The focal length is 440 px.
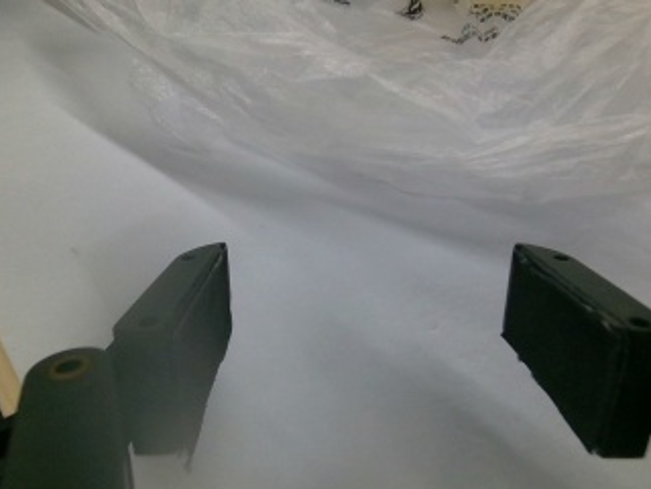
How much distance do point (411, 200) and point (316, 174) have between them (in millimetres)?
43

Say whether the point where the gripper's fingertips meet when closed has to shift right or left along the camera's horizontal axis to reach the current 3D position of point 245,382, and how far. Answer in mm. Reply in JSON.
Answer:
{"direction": "left", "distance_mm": 35}

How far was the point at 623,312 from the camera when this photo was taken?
70mm

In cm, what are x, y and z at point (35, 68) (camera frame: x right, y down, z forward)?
(-18.4, -11.2, 28.0)

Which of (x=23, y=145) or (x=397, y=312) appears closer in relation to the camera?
(x=397, y=312)

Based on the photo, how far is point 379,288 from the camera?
0.153 m

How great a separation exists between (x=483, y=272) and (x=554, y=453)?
0.192 ft

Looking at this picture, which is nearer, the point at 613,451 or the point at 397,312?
the point at 613,451

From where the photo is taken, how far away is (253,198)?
18.7cm

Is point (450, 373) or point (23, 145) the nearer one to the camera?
point (450, 373)

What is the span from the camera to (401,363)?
0.136 meters

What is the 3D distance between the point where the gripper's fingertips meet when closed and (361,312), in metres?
0.039

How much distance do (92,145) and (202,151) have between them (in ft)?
0.200

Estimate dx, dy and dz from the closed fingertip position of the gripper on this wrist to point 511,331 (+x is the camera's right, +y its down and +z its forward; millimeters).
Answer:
(32, 13, -13)

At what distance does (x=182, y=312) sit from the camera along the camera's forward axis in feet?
0.245

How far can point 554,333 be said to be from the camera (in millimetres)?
82

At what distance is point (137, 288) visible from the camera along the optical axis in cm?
16.5

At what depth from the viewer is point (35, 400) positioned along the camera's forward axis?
0.192ft

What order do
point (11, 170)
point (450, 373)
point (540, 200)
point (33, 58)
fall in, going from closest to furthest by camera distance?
point (450, 373)
point (540, 200)
point (11, 170)
point (33, 58)

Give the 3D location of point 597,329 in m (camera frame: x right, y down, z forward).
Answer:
(0.044, 0.014, 0.071)

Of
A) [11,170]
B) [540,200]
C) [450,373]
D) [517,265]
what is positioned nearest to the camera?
[517,265]

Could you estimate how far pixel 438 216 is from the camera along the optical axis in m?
0.169

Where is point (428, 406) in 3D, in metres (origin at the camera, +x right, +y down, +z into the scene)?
(0.030, 0.047, 0.127)

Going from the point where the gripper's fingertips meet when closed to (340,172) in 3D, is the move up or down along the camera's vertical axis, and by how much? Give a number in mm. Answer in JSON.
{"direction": "up", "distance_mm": 37}

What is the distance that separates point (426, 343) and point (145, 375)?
9.3cm

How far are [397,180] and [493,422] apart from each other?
3.82 inches
